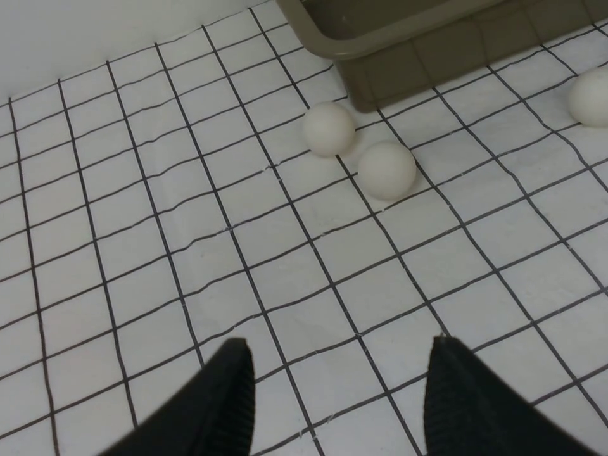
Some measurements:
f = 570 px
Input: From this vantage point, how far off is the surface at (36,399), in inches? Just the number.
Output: 14.5
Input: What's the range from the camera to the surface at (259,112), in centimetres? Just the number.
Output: 48.0
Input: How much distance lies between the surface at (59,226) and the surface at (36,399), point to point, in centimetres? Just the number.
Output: 13.7
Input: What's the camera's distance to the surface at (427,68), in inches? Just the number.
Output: 16.8
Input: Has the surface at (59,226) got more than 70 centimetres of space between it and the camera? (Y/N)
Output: N
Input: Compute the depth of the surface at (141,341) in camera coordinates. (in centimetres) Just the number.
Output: 37.8
